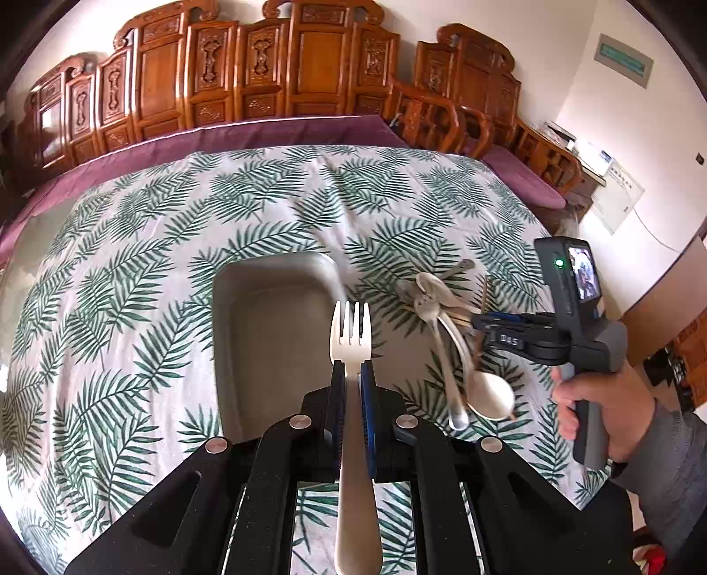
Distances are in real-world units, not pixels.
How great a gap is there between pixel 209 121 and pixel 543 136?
1736mm

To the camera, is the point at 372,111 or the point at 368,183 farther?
the point at 372,111

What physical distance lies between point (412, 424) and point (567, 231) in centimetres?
195.0

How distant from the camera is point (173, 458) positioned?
17.8 centimetres

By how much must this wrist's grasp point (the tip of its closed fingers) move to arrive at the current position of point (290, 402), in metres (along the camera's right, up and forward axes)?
(-0.058, -0.058, 0.103)

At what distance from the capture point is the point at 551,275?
0.575ft

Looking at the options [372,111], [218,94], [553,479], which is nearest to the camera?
[553,479]

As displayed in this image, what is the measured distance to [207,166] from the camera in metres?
0.443

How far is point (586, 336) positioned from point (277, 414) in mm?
266

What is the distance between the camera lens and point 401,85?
85.6cm

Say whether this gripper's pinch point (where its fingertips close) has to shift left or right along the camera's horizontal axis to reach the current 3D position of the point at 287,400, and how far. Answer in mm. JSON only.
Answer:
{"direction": "left", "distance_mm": 60}

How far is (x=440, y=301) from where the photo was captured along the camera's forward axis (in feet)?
1.050

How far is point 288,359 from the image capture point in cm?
25.7

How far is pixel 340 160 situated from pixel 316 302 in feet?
1.173

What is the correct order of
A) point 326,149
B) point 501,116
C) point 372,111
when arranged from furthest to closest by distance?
1. point 501,116
2. point 372,111
3. point 326,149

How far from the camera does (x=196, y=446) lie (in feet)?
0.627

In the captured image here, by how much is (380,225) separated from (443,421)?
0.285m

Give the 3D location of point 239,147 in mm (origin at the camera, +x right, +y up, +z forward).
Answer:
(-366, 494, 722)

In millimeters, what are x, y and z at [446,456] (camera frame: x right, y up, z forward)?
(26, -43, 63)

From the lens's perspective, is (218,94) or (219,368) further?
(218,94)

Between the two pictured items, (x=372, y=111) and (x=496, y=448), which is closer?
(x=496, y=448)

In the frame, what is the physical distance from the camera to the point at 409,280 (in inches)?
13.52

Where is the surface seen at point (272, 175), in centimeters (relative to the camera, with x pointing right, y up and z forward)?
(-14.6, 22.8, 44.2)

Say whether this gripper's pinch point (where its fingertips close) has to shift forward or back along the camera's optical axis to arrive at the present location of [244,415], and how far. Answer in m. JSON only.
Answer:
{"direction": "forward", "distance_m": 0.086}

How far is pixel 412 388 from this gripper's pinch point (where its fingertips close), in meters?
0.153

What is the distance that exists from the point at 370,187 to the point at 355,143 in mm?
494

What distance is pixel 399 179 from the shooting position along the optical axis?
496 mm
